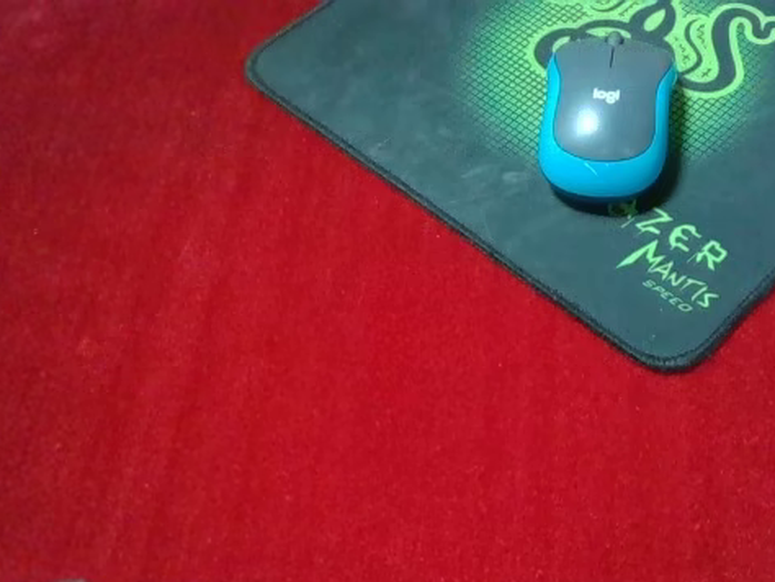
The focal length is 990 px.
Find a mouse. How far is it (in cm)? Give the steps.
Pixel: (607, 115)
Endpoints: (597, 200), (615, 38)
Span in pixels = sqrt((615 - 597)^2 + (200 - 38)^2) = 163 px
Actual span: about 7.5 cm
Depth = focal length * actual span / span in pixels = 990 * 7.5 / 163 = 45.6 cm
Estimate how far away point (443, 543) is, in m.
0.364
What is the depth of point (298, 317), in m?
0.416
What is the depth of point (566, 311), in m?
0.413
